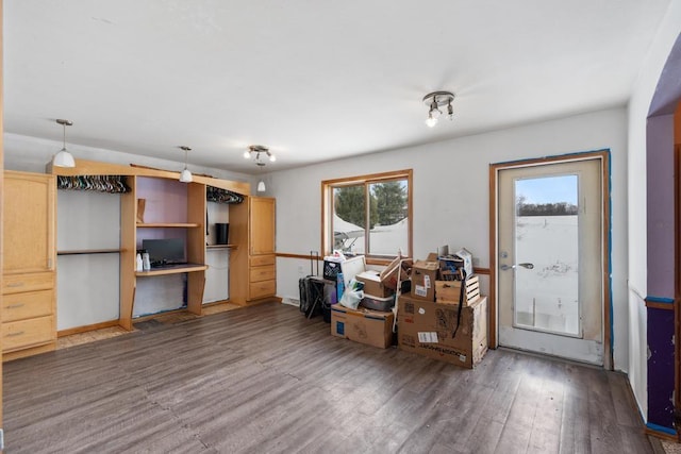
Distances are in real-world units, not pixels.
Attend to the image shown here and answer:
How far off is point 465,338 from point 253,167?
436 centimetres

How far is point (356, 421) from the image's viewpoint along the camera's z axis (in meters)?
2.25

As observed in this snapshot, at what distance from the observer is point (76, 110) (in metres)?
2.96

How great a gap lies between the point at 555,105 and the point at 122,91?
150 inches

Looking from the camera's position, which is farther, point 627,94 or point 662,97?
point 627,94

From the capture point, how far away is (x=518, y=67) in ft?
7.32

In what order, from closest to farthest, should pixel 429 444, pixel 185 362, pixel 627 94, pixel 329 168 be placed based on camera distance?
pixel 429 444, pixel 627 94, pixel 185 362, pixel 329 168

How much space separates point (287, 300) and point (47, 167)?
3.86 meters

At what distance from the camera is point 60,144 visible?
13.2 ft

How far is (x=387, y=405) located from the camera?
245 cm

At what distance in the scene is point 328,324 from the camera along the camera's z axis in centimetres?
450

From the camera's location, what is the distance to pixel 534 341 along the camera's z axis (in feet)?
11.1

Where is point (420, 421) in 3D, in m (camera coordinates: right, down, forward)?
(0.58, 1.40, 2.25)

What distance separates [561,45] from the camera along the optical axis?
1.97 meters

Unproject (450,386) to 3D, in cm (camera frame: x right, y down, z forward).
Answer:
(96, 139, 274)

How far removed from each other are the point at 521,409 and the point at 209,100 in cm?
362

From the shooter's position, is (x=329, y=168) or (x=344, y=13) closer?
(x=344, y=13)

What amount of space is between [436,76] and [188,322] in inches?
176

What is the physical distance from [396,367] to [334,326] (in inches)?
44.5

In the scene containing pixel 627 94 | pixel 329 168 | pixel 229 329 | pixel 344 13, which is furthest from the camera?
pixel 329 168

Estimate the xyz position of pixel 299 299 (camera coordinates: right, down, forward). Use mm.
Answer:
(-724, 1279, 5539)

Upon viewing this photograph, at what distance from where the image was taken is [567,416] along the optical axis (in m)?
2.32

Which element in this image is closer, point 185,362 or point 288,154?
point 185,362
